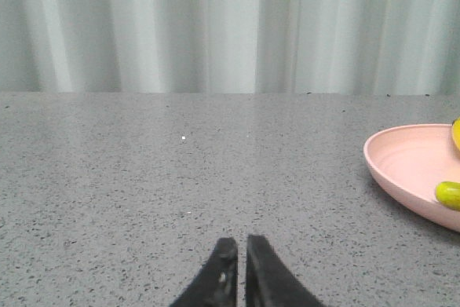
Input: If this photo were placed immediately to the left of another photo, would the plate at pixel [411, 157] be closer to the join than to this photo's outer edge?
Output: yes
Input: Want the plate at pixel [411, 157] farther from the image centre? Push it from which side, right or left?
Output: left
